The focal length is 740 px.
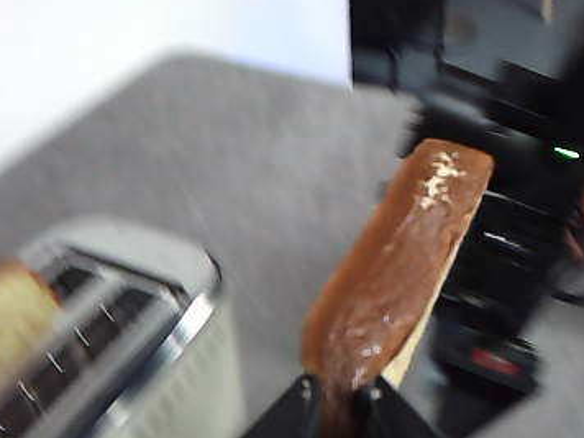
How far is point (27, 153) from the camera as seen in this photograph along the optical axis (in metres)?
1.005

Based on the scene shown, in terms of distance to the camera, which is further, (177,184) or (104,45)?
(104,45)

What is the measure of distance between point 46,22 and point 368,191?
0.473 m

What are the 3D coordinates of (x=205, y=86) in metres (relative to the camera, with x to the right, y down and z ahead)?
(-0.126, -0.196, 1.119)

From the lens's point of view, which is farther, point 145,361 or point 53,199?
point 53,199

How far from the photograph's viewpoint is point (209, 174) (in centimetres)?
94.0

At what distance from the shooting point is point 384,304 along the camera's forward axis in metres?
0.127

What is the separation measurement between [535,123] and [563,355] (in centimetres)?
38.6

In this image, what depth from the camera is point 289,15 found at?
156.2 centimetres

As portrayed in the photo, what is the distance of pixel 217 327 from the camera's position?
521 mm

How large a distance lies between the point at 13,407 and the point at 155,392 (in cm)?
8.1

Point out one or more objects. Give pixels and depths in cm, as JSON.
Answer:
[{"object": "bread", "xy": [394, 260], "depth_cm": 13.3}, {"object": "toaster", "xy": [50, 376], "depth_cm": 47.1}]

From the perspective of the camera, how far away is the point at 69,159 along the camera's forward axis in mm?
985

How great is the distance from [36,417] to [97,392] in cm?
3.6

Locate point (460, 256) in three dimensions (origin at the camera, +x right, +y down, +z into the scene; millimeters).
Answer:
(83, 19, 362)

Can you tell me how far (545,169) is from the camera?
0.354m

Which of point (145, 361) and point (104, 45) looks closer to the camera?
point (145, 361)

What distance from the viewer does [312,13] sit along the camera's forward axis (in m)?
1.652
